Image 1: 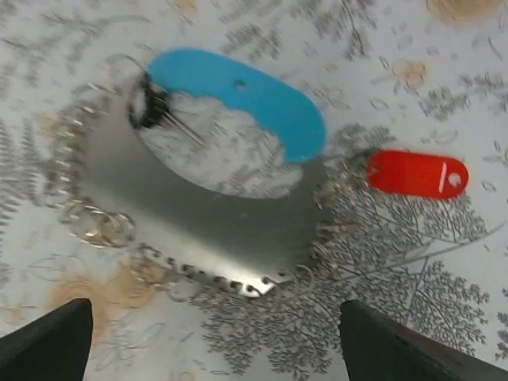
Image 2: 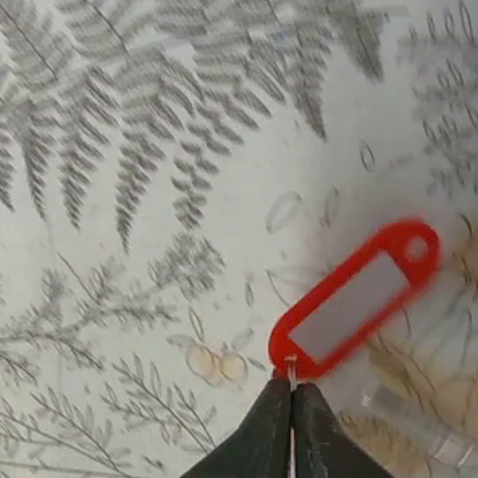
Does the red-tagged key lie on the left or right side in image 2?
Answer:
Right
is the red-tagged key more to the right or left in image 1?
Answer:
Right
